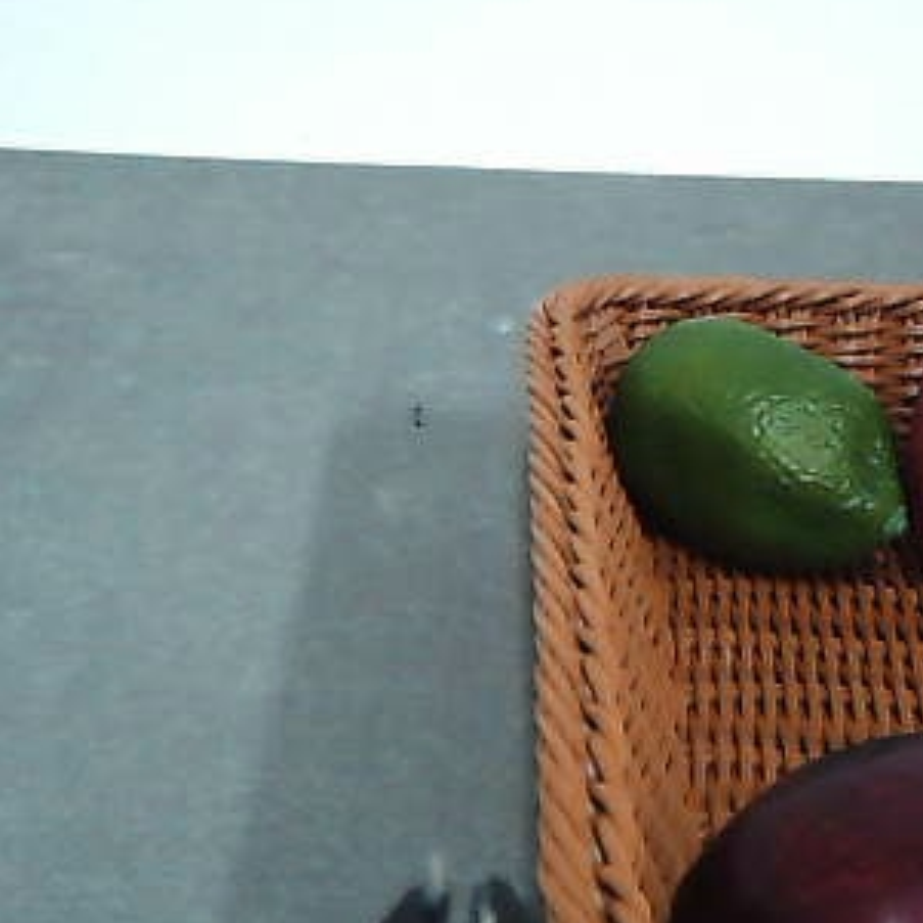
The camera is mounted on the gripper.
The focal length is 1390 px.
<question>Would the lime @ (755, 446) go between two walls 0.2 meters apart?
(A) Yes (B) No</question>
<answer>(A) Yes</answer>
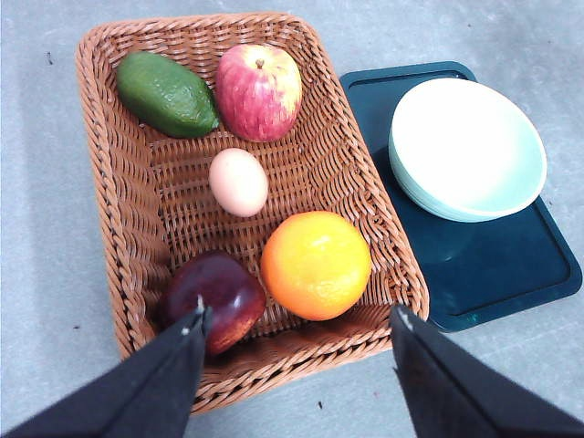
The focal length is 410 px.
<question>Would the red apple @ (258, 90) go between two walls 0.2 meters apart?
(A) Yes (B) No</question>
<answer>(A) Yes</answer>
